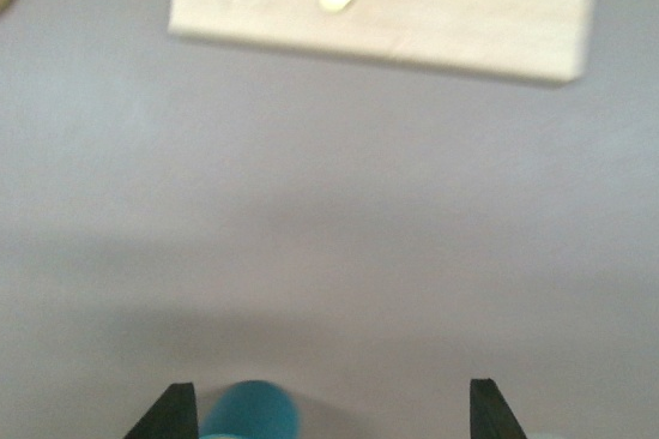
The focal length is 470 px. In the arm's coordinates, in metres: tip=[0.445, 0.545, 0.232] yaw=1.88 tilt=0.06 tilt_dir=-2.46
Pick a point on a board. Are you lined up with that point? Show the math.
Board: pixel (488, 0)
Going straight down, the gripper lands at: (358, 273)
Error right in the picture ≈ 0.104 m
Error up in the picture ≈ 0.217 m
Picture right, in the arm's axes = (cos(yaw), sin(yaw)) = (cos(1.88), sin(1.88)) = (-0.304, 0.953)
Picture up, in the arm's axes = (-sin(yaw), cos(yaw)) = (-0.953, -0.304)
Move = error right × picture right + error up × picture up = 0.104 × (-0.304, 0.953) + 0.217 × (-0.953, -0.304) = (-0.238, 0.033) m
Target = tip + move = (0.445, 0.545) + (-0.238, 0.033) = (0.207, 0.578) m
Distance to move = √((-0.238)² + 0.033²) = 0.240 m
Lined up (within 0.02 m)? 0.240 ≥ 0.02, so no
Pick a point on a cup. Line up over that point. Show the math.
Cup: pixel (264, 434)
Going straight down, the gripper lands at: (358, 273)
Error right in the picture ≈ -0.067 m
Error up in the picture ≈ -0.104 m
Picture right, in the arm's axes = (cos(yaw), sin(yaw)) = (cos(1.88), sin(1.88)) = (-0.304, 0.953)
Picture up, in the arm's axes = (-sin(yaw), cos(yaw)) = (-0.953, -0.304)
Move = error right × picture right + error up × picture up = -0.067 × (-0.304, 0.953) + (-0.104) × (-0.953, -0.304) = (0.119, -0.032) m
Target = tip + move = (0.445, 0.545) + (0.119, -0.032) = (0.564, 0.513) m
Distance to move = √(0.119² + (-0.032)²) = 0.123 m
Lined up already (within 0.02 m)? 0.123 ≥ 0.02, so no
